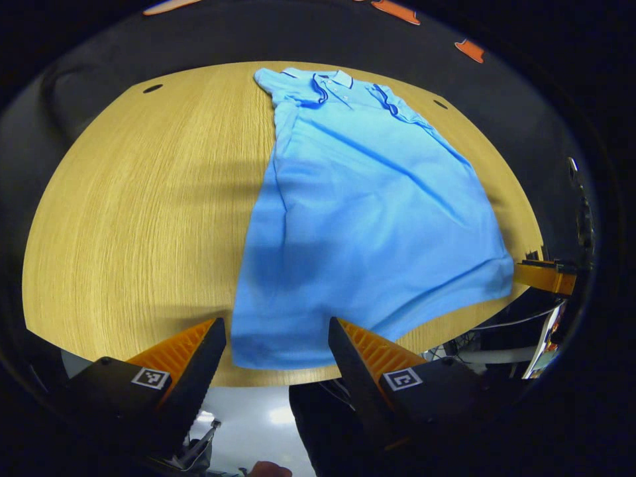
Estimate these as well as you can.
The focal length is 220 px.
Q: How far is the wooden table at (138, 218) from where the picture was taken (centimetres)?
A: 15.9 centimeters
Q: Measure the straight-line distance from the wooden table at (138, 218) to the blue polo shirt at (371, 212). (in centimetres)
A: 24.1 centimeters
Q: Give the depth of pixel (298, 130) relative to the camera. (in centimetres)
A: 24.1 centimeters
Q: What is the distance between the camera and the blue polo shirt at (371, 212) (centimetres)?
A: 20.8 centimeters
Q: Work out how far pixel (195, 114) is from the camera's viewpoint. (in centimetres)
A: 23.8 centimeters
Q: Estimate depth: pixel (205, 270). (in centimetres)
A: 16.0 centimeters
